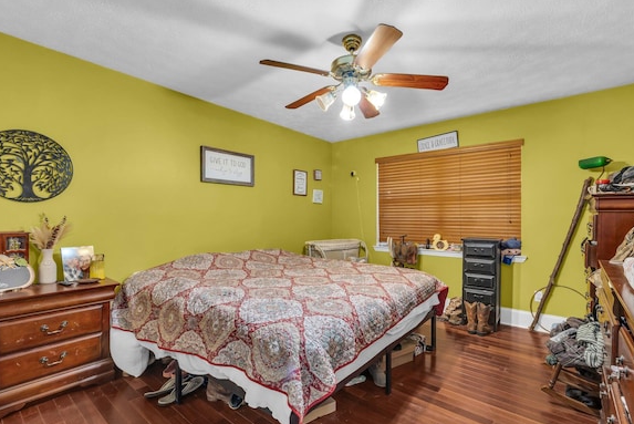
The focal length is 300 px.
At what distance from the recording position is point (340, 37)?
6.96ft

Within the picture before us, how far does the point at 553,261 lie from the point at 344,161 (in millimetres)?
3057

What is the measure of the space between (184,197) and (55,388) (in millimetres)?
1810

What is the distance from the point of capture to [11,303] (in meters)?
1.94

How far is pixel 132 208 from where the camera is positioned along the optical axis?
2833mm

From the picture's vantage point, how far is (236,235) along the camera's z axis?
3688 millimetres

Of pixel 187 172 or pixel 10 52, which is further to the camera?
pixel 187 172

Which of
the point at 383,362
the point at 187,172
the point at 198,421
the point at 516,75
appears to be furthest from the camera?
the point at 187,172

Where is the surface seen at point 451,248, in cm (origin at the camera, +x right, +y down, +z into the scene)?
(173, 47, 385)

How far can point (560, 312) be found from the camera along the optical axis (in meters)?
3.17

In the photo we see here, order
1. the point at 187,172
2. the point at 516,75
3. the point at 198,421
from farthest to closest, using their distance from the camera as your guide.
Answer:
1. the point at 187,172
2. the point at 516,75
3. the point at 198,421

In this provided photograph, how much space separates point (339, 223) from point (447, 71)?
9.49 ft

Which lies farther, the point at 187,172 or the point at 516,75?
the point at 187,172

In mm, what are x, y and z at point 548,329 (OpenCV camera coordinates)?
(2505, 1272, 3210)

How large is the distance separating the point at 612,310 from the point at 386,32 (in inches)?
64.7

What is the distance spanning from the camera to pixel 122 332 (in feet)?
7.76

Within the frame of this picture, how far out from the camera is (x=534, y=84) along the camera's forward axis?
2859mm

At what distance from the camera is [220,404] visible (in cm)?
203

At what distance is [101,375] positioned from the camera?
89.2 inches

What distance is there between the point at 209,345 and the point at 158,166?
199cm

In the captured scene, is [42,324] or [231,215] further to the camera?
[231,215]

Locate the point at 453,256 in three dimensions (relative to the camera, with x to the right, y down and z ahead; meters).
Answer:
(1.73, 0.57, 3.81)

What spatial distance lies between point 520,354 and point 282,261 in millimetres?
2453
